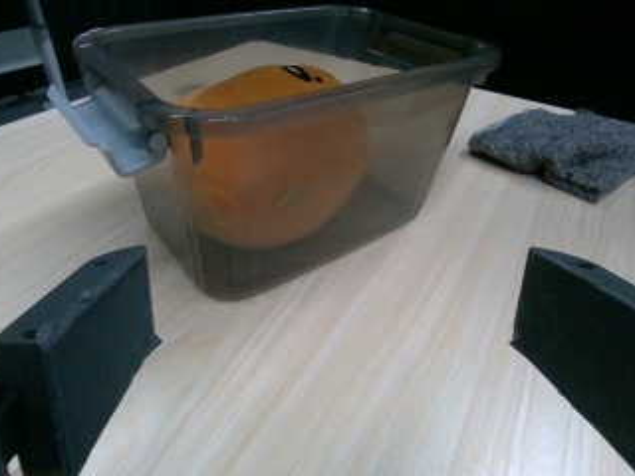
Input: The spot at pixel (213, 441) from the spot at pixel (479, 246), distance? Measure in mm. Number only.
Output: 233
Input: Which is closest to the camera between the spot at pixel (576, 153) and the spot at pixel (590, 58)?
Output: spot at pixel (576, 153)
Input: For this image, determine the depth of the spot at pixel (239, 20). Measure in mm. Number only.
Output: 311
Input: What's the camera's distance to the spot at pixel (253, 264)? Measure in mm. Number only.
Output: 254
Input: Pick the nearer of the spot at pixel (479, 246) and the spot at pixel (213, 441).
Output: spot at pixel (213, 441)
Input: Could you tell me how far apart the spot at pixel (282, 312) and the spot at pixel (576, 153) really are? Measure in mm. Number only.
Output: 337
